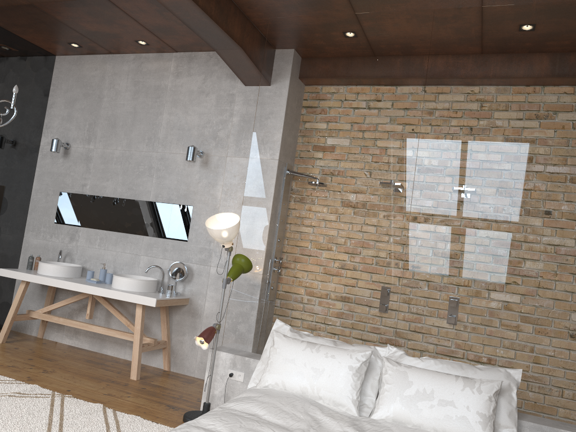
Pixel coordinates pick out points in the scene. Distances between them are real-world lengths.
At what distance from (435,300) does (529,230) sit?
2.65 feet

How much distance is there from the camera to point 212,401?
3923 mm

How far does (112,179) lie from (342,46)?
9.88 ft

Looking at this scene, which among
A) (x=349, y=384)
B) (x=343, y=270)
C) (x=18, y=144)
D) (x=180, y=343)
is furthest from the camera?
(x=18, y=144)

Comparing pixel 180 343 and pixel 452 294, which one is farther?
pixel 180 343

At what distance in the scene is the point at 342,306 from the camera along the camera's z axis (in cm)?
385

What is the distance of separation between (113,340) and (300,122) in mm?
3114

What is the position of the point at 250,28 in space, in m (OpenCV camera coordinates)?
(-0.34, -1.70, 4.52)

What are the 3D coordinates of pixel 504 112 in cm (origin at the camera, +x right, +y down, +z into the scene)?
(156, -75, 359)

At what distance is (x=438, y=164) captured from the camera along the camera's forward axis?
372 centimetres

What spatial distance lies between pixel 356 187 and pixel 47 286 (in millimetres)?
3934

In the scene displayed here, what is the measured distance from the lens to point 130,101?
5655 mm

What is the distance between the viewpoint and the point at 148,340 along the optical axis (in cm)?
485

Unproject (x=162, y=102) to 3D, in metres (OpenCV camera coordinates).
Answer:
(-1.38, -1.25, 5.49)

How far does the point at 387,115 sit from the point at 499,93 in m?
0.81

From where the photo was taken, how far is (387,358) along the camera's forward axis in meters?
3.28

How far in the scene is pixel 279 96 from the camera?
4.27 meters

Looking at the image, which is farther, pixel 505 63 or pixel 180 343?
pixel 180 343

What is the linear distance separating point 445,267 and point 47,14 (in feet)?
14.7

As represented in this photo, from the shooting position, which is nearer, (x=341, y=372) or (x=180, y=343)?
(x=341, y=372)

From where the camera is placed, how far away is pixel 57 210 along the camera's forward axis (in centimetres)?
584

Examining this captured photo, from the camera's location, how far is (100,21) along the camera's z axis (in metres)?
4.97

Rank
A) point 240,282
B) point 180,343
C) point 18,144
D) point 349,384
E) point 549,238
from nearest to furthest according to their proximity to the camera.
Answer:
1. point 349,384
2. point 549,238
3. point 240,282
4. point 180,343
5. point 18,144
